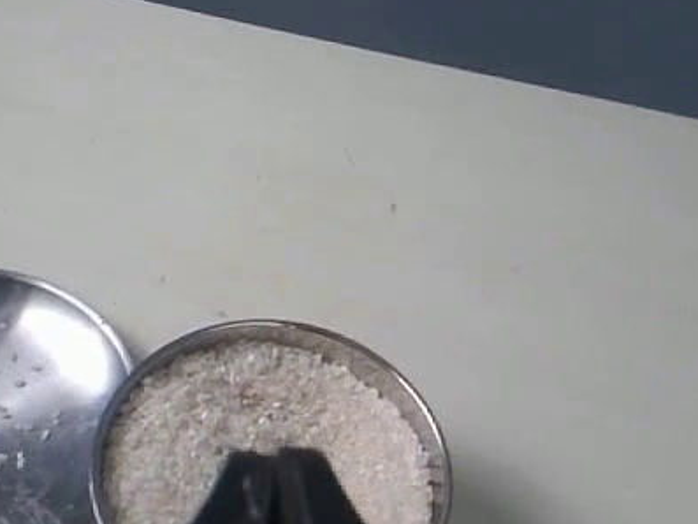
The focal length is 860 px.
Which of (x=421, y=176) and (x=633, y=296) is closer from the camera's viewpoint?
(x=633, y=296)

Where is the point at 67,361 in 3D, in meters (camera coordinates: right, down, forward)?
(-0.140, 0.049, 0.421)

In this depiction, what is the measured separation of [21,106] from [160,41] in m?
0.13

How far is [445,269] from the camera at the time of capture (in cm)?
51.3

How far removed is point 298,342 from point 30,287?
157 mm

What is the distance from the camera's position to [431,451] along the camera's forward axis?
0.35 metres

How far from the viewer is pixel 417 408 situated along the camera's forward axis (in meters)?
0.36

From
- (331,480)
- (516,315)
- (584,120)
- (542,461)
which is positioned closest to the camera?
(331,480)

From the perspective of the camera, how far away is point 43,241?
0.49 m

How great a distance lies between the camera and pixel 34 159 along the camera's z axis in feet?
1.76

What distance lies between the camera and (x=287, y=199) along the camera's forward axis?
21.27 inches

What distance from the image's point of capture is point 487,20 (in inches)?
35.59

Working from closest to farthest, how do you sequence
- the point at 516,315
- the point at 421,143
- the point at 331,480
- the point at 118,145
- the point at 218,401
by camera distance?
the point at 331,480, the point at 218,401, the point at 516,315, the point at 118,145, the point at 421,143

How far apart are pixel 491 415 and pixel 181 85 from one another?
328mm

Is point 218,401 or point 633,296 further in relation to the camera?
point 633,296

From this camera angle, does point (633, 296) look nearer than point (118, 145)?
Yes

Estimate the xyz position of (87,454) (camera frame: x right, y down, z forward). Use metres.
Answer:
(-0.120, 0.088, 0.387)

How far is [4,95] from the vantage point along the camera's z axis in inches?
22.84

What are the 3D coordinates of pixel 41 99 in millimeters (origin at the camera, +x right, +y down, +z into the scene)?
(-210, -111, 582)

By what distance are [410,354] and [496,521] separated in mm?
101

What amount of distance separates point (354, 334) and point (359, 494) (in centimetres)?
13.8

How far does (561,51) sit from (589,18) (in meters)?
0.04

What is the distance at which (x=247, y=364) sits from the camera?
372 millimetres
